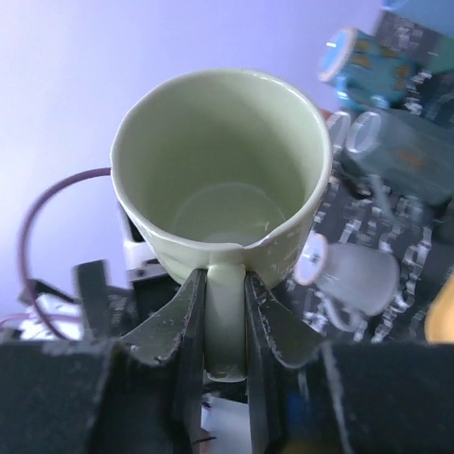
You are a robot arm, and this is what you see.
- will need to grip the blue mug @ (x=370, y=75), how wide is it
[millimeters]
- Approx. 138 mm
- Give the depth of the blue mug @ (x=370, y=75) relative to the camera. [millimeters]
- Approx. 533 mm
